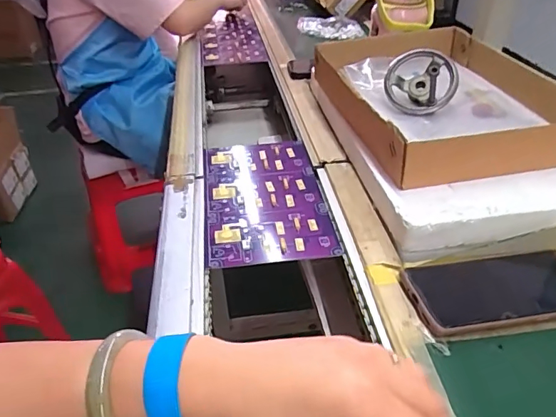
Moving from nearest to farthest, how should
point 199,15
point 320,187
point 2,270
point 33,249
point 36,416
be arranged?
point 36,416
point 320,187
point 2,270
point 199,15
point 33,249

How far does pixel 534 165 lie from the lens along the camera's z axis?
0.53 metres

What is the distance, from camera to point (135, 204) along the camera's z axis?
5.766ft

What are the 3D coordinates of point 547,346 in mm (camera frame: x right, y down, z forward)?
(216, 110, 380)

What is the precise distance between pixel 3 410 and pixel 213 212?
1.048ft

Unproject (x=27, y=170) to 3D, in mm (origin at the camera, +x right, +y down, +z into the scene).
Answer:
(-1159, -175, 2131)

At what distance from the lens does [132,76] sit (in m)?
1.23

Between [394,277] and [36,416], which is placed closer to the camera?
[36,416]

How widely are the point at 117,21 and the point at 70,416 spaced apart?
3.577 feet

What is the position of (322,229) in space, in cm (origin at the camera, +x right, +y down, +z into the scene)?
(4.9, 2.4, 52.0)

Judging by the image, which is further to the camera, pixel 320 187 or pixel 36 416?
pixel 320 187

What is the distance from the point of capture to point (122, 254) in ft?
4.99

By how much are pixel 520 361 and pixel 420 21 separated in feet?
2.26

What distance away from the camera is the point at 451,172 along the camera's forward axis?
1.662 feet

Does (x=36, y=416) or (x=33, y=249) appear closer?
(x=36, y=416)

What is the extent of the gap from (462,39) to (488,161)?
335 mm

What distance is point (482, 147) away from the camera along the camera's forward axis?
19.44 inches

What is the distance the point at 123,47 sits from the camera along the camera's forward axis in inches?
47.04

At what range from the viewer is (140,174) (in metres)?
1.34

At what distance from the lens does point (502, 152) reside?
50.1cm

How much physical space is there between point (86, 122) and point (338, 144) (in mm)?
863

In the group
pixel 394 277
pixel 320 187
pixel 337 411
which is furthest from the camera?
pixel 320 187

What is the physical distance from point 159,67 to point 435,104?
2.880 feet
